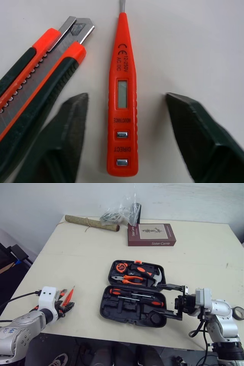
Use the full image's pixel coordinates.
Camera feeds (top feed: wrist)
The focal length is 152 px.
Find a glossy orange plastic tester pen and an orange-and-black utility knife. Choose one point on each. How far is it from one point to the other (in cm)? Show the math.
Glossy orange plastic tester pen: pixel (122, 114), depth ~ 9.2 cm
Orange-and-black utility knife: pixel (36, 87), depth ~ 9.7 cm
Gap across the image ~ 5.8 cm
Depth gap = 9.7 - 9.2 = 0.5 cm
Distance = sqrt(gap across the image**2 + depth gap**2) = sqrt(5.8**2 + 0.5**2) = 5.8 cm
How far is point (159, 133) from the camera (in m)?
0.099
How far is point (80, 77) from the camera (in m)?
0.106
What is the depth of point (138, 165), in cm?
8.7
